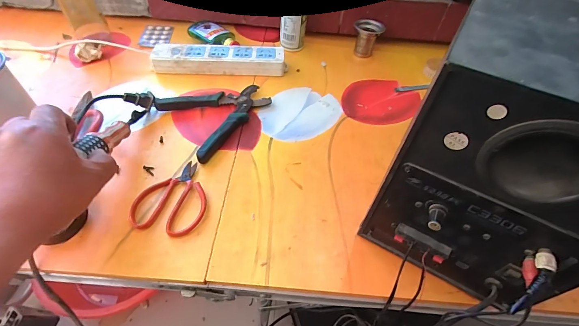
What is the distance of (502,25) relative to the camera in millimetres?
213

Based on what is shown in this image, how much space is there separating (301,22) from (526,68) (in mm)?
443

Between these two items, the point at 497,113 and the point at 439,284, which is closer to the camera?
the point at 497,113

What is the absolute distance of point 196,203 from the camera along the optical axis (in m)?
0.35

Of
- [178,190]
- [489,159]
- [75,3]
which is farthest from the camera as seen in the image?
[75,3]

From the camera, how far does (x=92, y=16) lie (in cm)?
54.8

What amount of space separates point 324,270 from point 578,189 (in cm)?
21.7

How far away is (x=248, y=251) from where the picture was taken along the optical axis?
0.32 metres

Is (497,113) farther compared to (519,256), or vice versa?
(519,256)

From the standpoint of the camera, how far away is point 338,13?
0.59 meters

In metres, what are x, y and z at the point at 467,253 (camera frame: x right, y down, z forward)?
(0.162, 0.081, 0.265)

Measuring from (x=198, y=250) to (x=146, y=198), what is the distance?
0.319ft

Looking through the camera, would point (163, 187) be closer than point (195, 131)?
Yes

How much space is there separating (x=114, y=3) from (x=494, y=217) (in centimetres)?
74.0

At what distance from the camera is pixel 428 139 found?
215 mm

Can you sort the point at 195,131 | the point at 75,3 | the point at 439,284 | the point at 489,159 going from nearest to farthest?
1. the point at 489,159
2. the point at 439,284
3. the point at 195,131
4. the point at 75,3

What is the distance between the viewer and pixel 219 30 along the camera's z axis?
0.57m

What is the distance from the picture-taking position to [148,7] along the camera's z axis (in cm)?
61.3

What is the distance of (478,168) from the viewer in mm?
205

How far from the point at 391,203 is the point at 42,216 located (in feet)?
0.96

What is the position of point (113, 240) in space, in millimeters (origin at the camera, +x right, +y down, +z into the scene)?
(-194, 85, 323)

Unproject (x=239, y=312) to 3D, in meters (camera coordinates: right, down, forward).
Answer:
(-0.132, 0.392, 0.768)

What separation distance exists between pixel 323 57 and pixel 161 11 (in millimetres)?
356
